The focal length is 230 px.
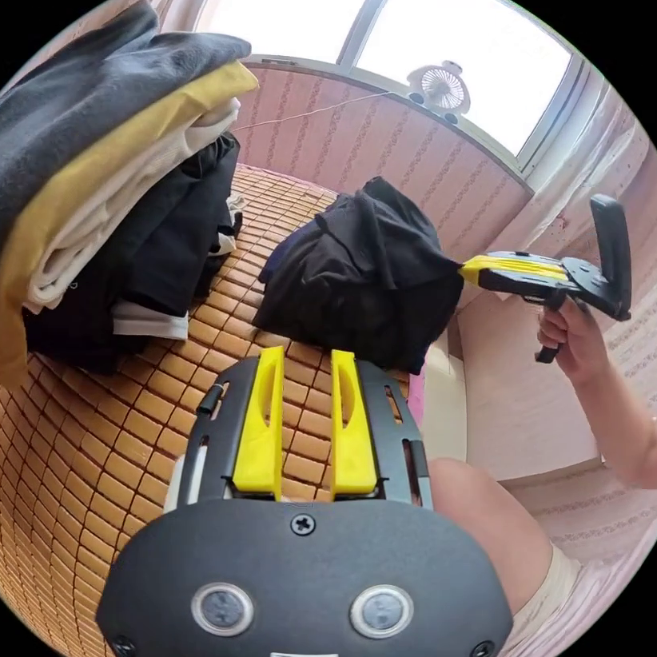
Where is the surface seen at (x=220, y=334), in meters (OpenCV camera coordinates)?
(-0.123, 0.005, 0.239)

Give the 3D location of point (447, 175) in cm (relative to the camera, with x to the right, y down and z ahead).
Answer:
(53.3, -68.8, 79.7)

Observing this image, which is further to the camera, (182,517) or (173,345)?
(173,345)

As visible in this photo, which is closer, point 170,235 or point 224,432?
point 224,432

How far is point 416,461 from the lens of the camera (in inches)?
2.51

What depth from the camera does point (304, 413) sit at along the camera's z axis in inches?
8.77

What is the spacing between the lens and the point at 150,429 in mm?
157

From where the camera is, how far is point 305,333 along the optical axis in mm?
264

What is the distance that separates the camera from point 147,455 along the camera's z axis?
5.61 inches

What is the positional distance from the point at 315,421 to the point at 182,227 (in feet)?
0.780

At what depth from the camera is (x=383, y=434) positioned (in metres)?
0.073

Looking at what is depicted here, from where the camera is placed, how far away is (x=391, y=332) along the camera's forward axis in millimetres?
259

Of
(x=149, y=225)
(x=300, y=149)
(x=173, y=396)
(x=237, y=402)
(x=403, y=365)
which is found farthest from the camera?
(x=300, y=149)

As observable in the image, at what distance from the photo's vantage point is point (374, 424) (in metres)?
0.076

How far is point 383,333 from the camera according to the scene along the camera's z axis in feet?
0.843

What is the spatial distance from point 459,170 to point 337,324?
3.404 ft

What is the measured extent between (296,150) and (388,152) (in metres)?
0.421

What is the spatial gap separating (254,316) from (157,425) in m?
0.163

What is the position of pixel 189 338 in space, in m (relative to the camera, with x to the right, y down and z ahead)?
(-0.156, 0.009, 0.223)

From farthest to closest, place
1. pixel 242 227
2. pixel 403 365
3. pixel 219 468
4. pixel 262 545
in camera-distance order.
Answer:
pixel 242 227 > pixel 403 365 > pixel 219 468 > pixel 262 545

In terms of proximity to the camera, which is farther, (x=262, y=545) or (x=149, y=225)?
(x=149, y=225)

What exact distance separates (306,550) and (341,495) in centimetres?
2.3

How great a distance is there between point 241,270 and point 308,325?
0.139 metres
